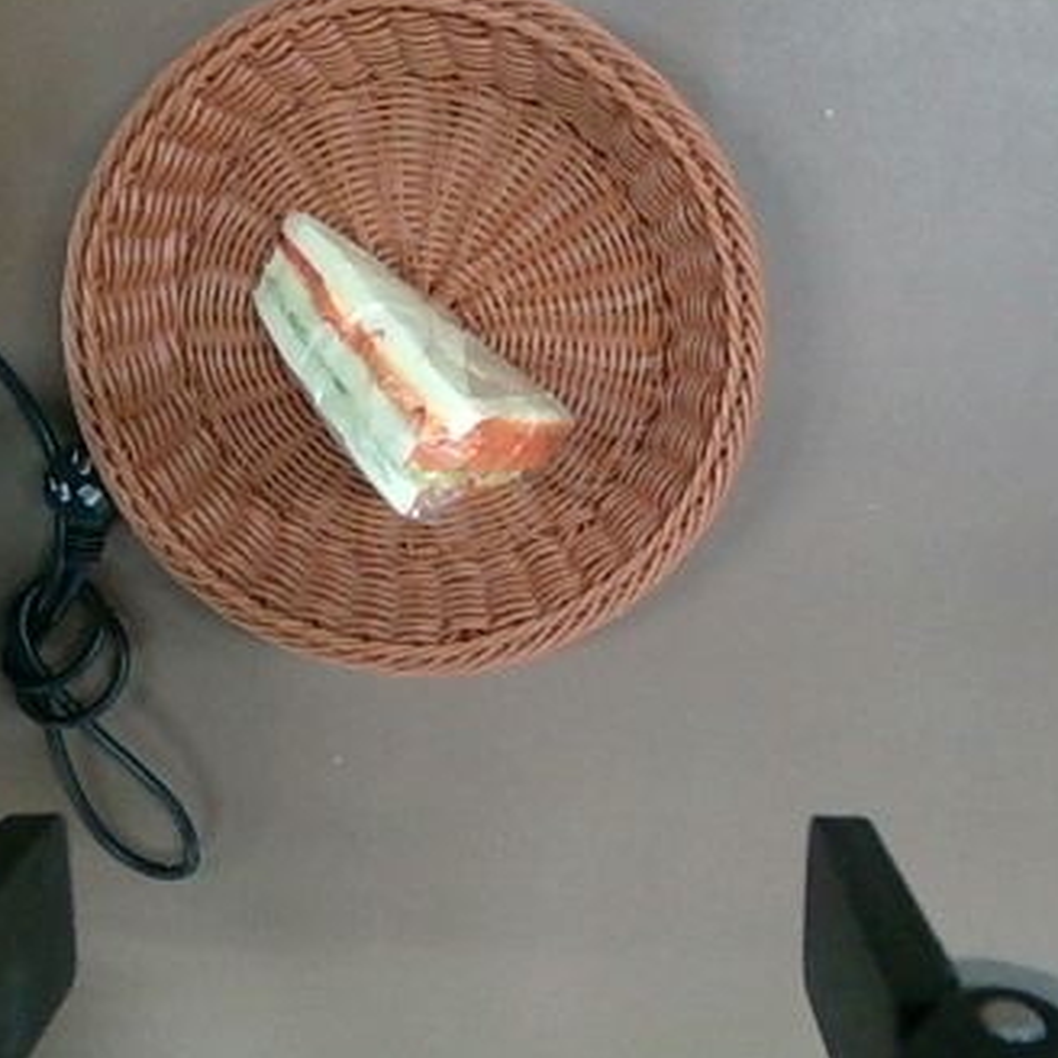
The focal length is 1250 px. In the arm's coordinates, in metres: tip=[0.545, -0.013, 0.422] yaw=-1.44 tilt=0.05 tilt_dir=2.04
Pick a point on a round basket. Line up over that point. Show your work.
Round basket: at (456, 120)
Going straight down, the gripper lands at: (544, 405)
Offset right in the picture: about -0.038 m
Offset up in the picture: about 0.118 m
Picture right, in the arm's axes = (cos(yaw), sin(yaw)) = (cos(-1.44), sin(-1.44)) = (0.130, -0.991)
Picture up, in the arm's axes = (-sin(yaw), cos(yaw)) = (0.991, 0.130)
Move = offset right * picture right + offset up * picture up = -0.038 * (0.130, -0.991) + 0.118 * (0.991, 0.130) = (0.112, 0.053) m
New position = tip + move = (0.545, -0.013) + (0.112, 0.053) = (0.657, 0.040) m
Length of the move = sqrt(0.112^2 + 0.053^2) = 0.124 m
Lined up before the move (within 0.02 m)? 0.124 >= 0.02, so no
